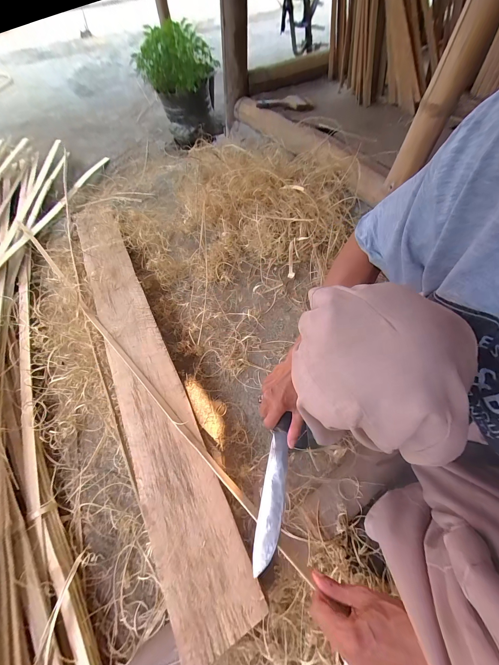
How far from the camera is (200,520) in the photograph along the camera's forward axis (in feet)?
1.275

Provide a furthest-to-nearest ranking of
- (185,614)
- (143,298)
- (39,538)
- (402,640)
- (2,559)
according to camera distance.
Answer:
1. (143,298)
2. (39,538)
3. (2,559)
4. (185,614)
5. (402,640)

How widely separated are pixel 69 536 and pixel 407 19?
1731 millimetres

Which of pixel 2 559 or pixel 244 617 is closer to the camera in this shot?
pixel 244 617

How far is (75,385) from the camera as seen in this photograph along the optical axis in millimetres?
564

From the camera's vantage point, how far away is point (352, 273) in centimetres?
41.7

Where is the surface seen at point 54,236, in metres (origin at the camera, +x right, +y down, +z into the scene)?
(-0.659, -0.326, 0.824)

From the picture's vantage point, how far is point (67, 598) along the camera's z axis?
39.7cm

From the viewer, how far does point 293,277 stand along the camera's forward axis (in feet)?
2.495

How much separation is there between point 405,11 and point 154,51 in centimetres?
89.3

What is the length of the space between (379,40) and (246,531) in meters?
1.548

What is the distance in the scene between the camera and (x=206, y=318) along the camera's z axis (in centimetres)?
65.2

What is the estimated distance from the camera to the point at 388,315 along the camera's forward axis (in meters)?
0.154

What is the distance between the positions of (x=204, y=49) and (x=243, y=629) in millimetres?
1633

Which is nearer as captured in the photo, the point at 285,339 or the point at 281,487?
the point at 281,487

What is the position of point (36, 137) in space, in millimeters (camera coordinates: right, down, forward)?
(-1067, -978, 1219)

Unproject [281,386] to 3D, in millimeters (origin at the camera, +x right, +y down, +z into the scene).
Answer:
(54, 91, 410)

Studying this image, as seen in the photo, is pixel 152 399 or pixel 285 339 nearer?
pixel 152 399

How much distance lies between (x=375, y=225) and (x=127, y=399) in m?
0.537

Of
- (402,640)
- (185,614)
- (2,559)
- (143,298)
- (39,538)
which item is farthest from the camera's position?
(143,298)

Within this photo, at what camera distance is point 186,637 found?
32.0 cm

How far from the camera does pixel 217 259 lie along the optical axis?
75.9cm

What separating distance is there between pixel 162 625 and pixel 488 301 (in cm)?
63.1
